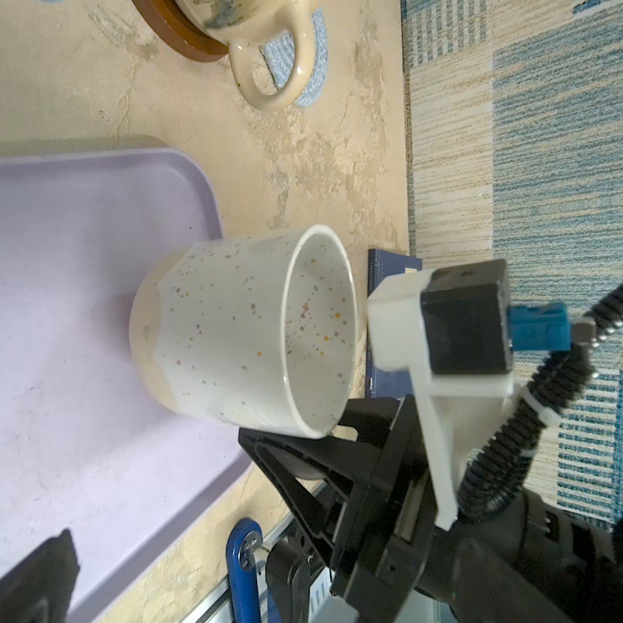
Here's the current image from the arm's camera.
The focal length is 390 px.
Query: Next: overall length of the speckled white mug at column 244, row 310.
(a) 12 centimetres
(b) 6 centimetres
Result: (a)
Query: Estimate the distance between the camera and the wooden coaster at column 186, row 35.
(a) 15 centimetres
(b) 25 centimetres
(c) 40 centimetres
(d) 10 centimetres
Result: (b)
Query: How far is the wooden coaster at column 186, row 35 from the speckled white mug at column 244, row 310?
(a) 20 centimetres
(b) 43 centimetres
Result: (a)
